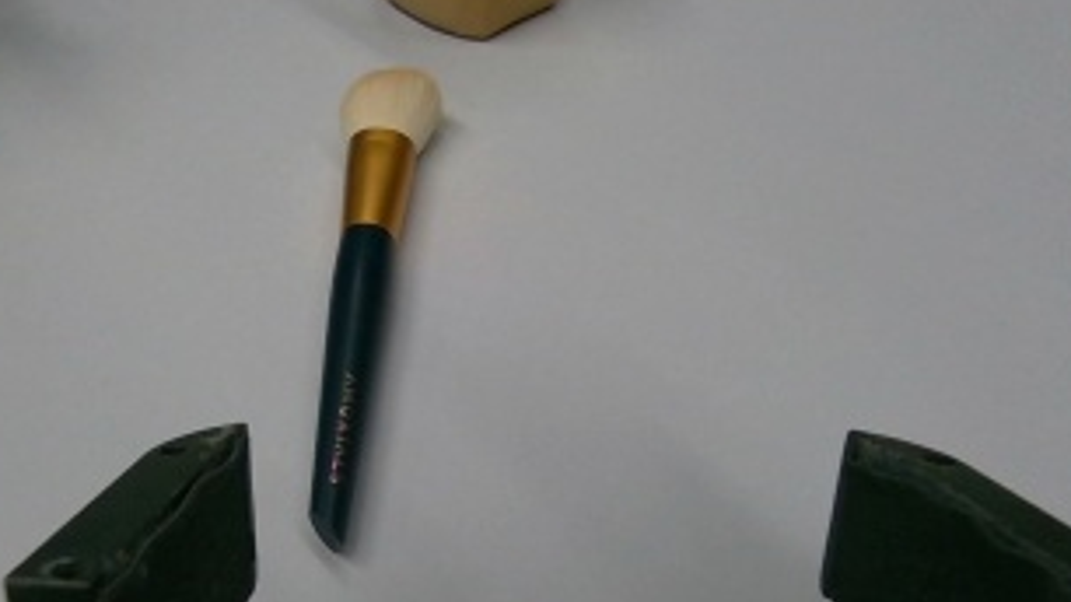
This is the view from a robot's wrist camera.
Q: Range to the brush, in m? Roughly is fine.
A: I'd say 0.25 metres.
Q: Estimate the gold ferrule at (379, 148)'s real width, not how big it looks in the image. (Unit: m) Roughly is fine.
A: About 0.02 metres, judging by the image.
